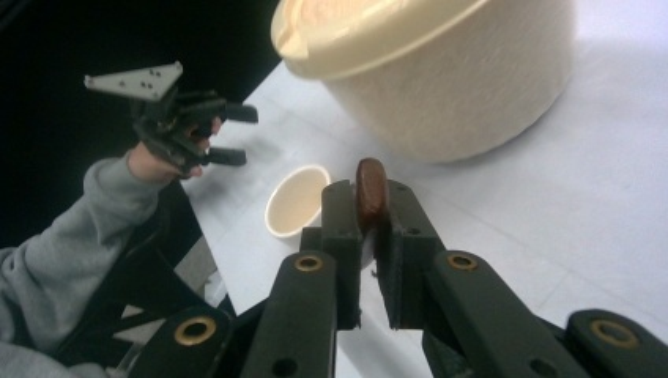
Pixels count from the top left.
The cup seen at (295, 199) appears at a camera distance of 28.3 cm.
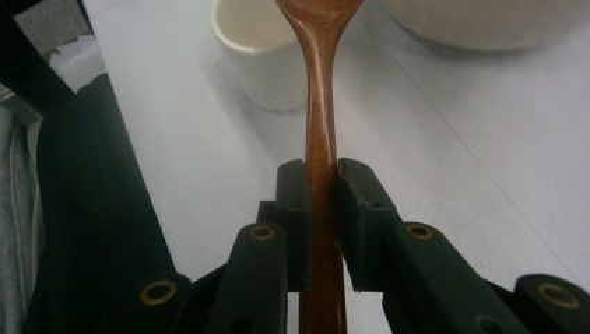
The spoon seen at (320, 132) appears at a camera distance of 9.7 cm.
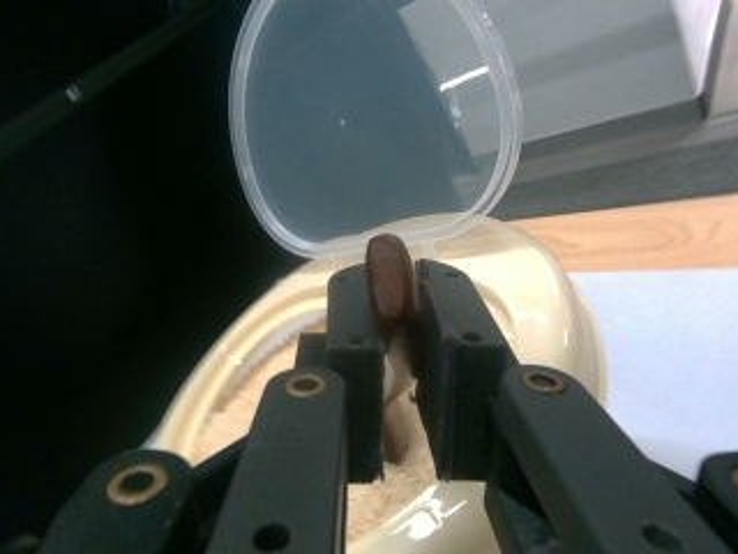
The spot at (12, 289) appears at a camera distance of 101.3 cm.
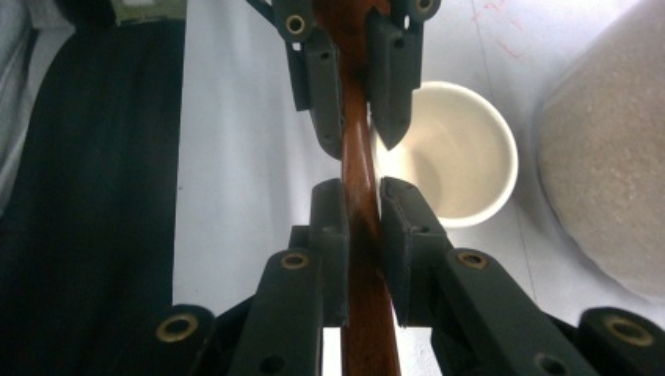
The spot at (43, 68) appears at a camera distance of 27.6 cm.
